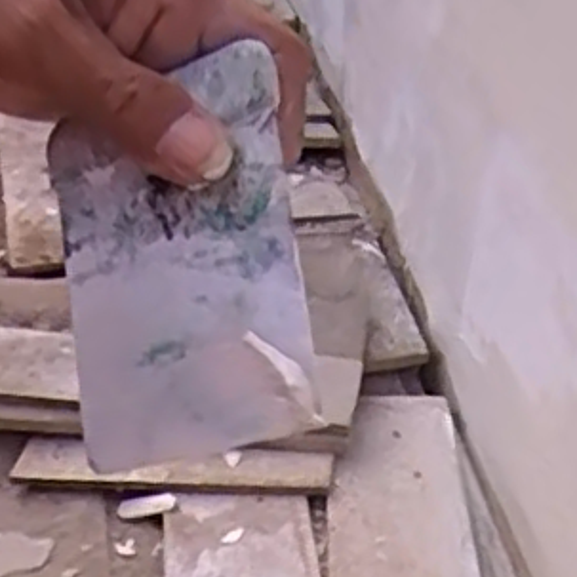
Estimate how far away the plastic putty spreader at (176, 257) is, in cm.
29.3
